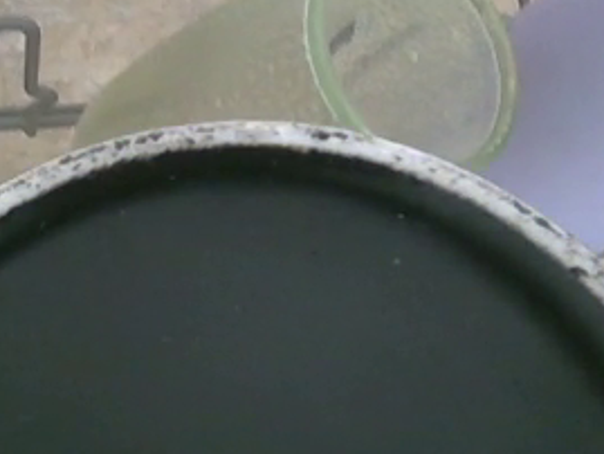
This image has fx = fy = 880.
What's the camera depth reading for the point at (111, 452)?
8.4 centimetres.
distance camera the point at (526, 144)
26.4 centimetres.
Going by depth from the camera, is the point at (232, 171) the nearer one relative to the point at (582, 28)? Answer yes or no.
Yes.
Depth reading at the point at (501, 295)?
9.0 centimetres.
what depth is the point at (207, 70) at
20.3 centimetres.
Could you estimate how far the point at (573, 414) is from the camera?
8.8 centimetres.
